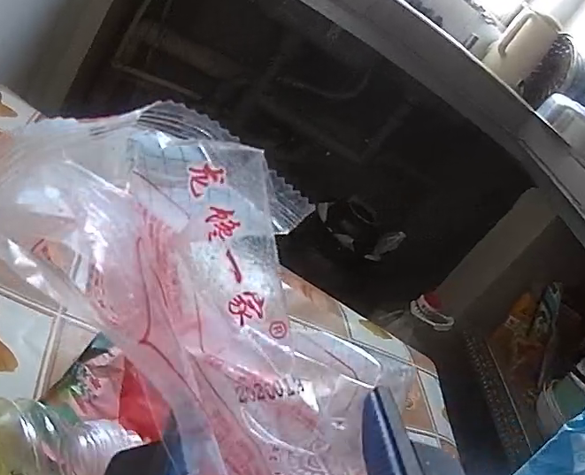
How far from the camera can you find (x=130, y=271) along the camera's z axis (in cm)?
12.9

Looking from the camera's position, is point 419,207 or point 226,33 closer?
point 226,33

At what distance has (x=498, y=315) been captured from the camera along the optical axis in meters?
1.129

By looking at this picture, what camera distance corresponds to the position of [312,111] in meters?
1.414

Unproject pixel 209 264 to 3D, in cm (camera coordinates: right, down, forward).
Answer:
(-2.1, 0.7, 13.7)

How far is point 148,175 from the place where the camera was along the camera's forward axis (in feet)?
0.467

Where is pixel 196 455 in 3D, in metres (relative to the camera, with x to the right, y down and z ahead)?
(-0.019, 0.044, 0.103)

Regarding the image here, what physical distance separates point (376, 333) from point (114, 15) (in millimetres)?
902

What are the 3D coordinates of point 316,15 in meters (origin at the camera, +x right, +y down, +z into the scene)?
(0.052, -0.461, 1.064)

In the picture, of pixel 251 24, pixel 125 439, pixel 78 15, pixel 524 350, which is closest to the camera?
pixel 125 439

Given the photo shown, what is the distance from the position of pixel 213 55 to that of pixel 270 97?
0.209 m

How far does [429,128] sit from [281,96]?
0.404m

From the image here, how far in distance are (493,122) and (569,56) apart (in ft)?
1.619

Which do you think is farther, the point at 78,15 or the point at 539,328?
the point at 539,328

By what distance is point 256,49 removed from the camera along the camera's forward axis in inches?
53.90

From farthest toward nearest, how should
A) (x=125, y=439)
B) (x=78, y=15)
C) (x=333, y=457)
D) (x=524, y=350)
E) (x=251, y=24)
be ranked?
(x=251, y=24) → (x=524, y=350) → (x=78, y=15) → (x=125, y=439) → (x=333, y=457)

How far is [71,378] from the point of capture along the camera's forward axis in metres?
0.324

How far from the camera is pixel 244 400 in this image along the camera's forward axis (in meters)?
0.115

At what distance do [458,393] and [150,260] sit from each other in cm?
123.1

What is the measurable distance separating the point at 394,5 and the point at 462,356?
774 millimetres

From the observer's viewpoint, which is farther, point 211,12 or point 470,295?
point 211,12

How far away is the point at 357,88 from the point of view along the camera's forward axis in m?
1.358

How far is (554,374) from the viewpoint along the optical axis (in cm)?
98.0
